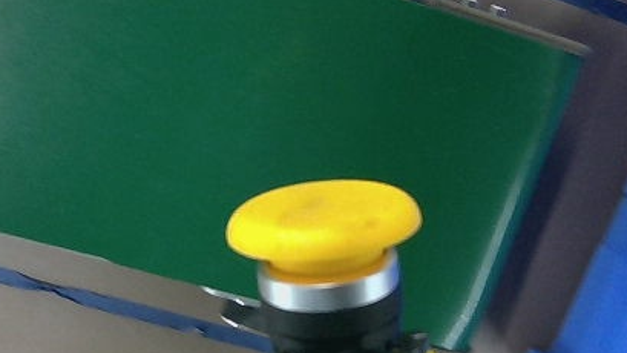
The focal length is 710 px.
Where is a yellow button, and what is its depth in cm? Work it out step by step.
Location: (322, 229)
Opposite edges: (227, 237), (418, 225)
Span in pixels = sqrt((418 - 227)**2 + (237 - 225)**2) = 191 px
Physical span ~ 4.1 cm
Depth = focal length * physical span / span in pixels = 710 * 4.1 / 191 = 15.2 cm
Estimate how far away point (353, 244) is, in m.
0.143
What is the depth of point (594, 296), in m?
0.401
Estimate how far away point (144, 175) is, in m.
0.318
